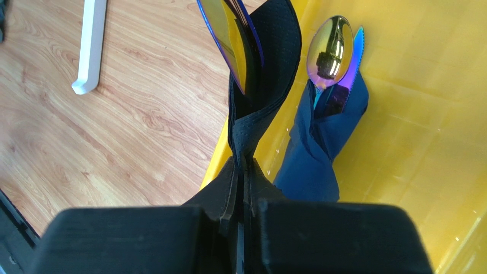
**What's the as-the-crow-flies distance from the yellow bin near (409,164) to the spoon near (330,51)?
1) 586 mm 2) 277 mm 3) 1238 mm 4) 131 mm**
4)

